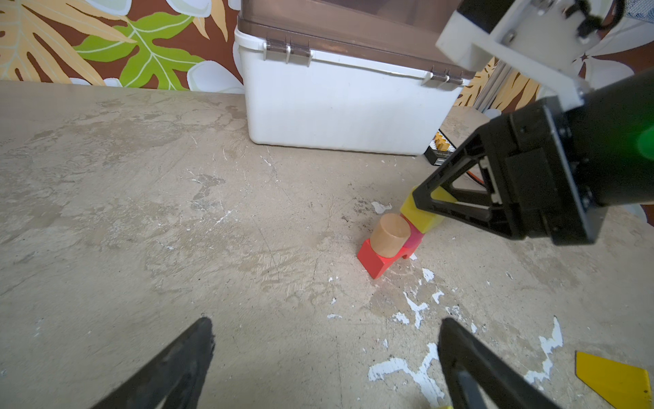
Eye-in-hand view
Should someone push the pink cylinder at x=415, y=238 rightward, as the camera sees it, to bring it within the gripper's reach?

No

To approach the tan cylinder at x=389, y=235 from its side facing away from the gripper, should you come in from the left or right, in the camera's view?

Right

